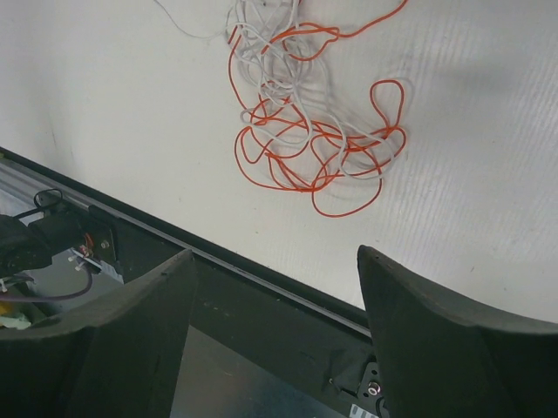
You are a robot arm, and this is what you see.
depth of the black rail at pixel (261,295) (mm):
414
